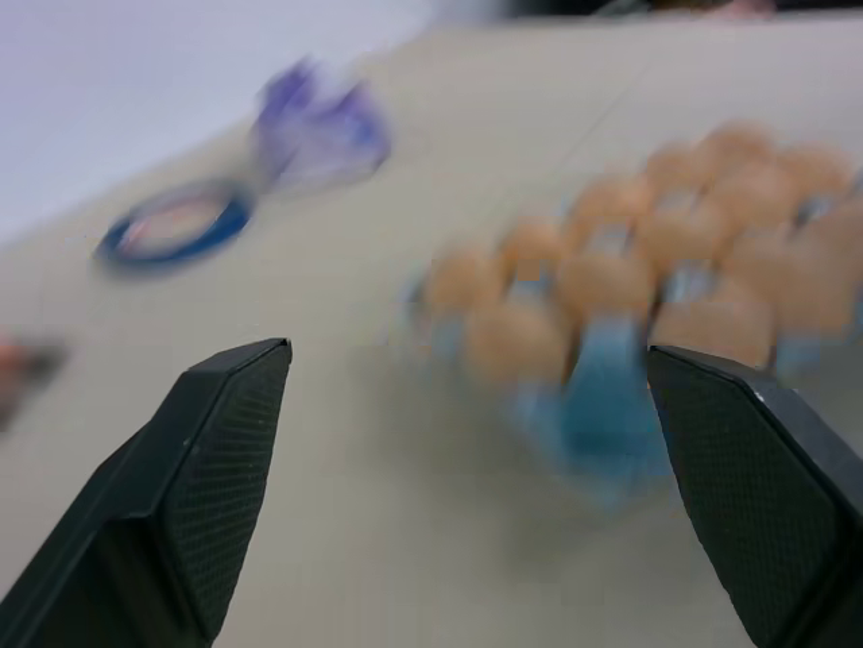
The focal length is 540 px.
> Before I do anything, I need to know how wide the egg at column 517, row 343 is. Answer in inches. Just the number.
1.5
> The egg at column 517, row 343 — depth, in inches? Just the number.
7.4
